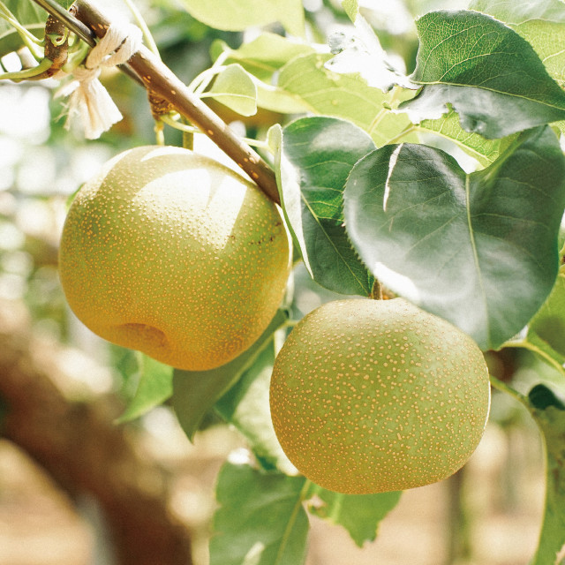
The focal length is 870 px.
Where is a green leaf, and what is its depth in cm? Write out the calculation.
Pixel: (322, 198)
Edge pixels: (312, 118), (336, 291)
Apparent span = √((336 − 312)² + (291 − 118)²) = 175 px
True span ≈ 7.0 cm
Distance = focal length × true span / apparent span = 870 × 7.0 / 175 = 34.8 cm
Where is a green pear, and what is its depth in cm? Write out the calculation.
Pixel: (174, 257)
Edge pixels: (71, 206), (276, 308)
Apparent span = √((276 − 71)² + (308 − 206)²) = 229 px
True span ≈ 9.1 cm
Distance = focal length × true span / apparent span = 870 × 9.1 / 229 = 34.6 cm
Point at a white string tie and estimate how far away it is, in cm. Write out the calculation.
Pixel: (92, 87)
Edge pixels: (85, 136), (124, 23)
Apparent span = √((124 − 85)² + (136 − 23)²) = 120 px
True span ≈ 4.9 cm
Distance = focal length × true span / apparent span = 870 × 4.9 / 120 = 35.5 cm
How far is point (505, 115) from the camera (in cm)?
31.1
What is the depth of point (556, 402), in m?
0.43
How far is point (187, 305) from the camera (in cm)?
34.3
